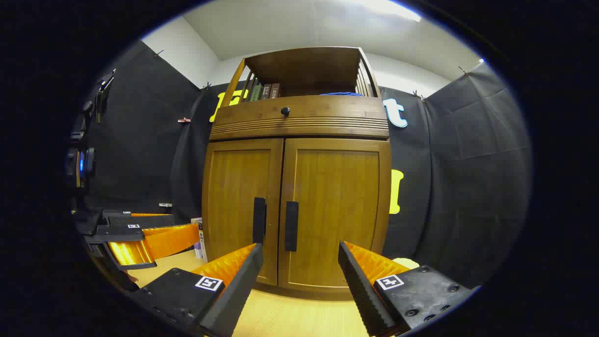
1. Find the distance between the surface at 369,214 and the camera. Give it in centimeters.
Estimated at 33.7cm.
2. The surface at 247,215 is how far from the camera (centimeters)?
Maybe 40.0cm.
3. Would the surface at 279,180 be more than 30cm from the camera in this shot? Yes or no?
Yes
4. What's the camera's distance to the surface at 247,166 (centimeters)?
42.3cm or so.
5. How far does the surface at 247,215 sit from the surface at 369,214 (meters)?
Roughly 0.320m.
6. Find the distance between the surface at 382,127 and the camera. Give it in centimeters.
Approximately 36.3cm.
